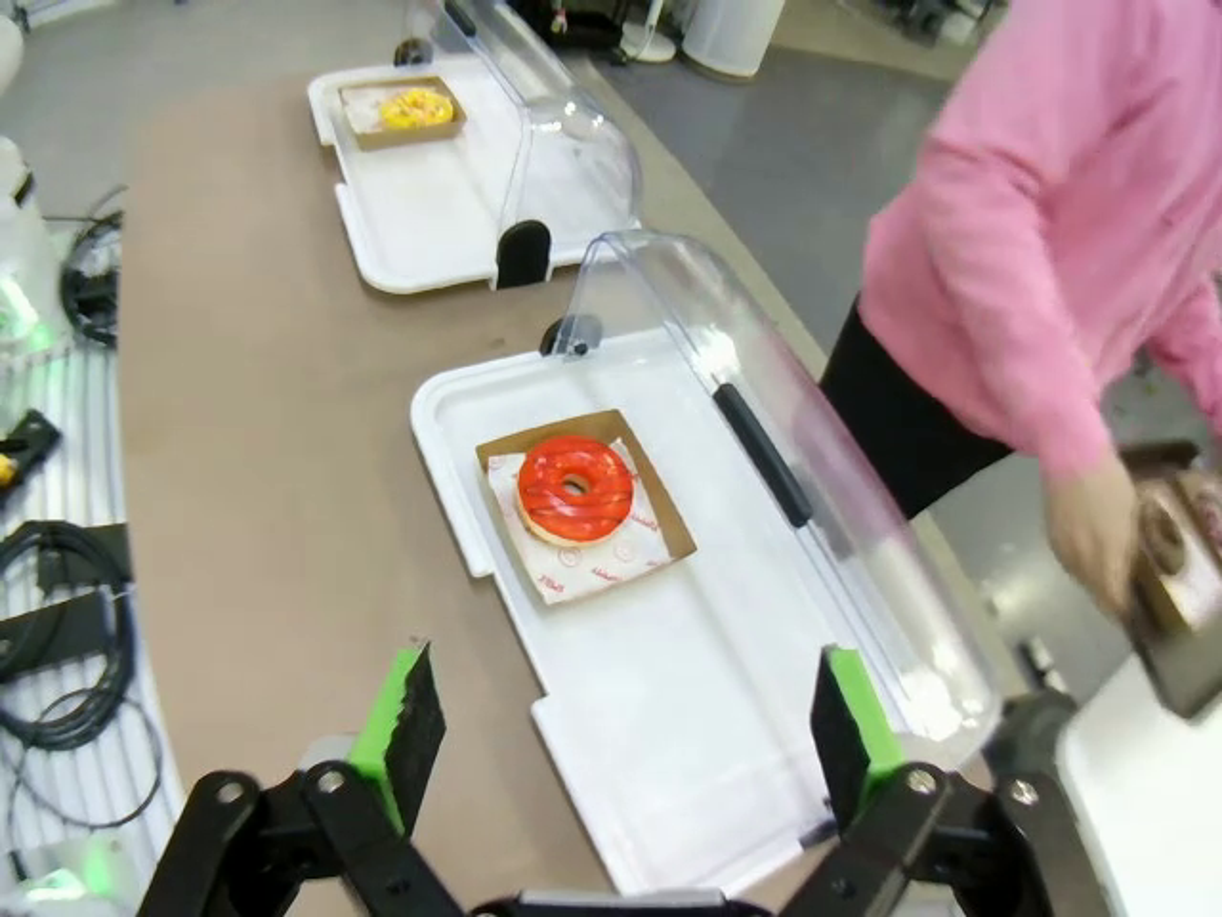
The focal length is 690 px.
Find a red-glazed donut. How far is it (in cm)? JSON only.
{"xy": [575, 486], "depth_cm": 53.3}
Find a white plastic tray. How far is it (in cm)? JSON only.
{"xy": [676, 677], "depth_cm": 49.4}
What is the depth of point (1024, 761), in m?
1.063
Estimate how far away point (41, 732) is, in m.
0.452
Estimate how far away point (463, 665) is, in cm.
47.0
